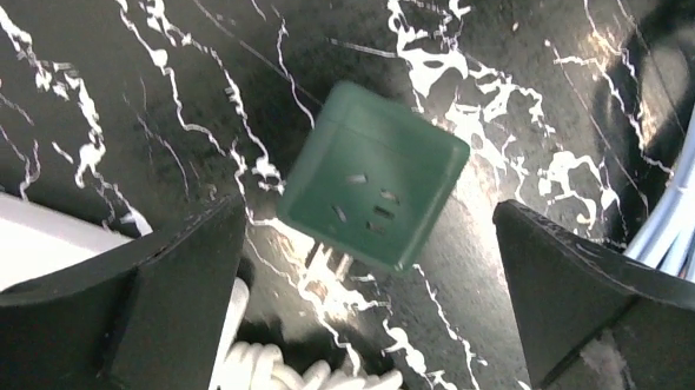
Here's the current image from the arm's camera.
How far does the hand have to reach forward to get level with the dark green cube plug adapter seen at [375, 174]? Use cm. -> Roughly 1.6 centimetres
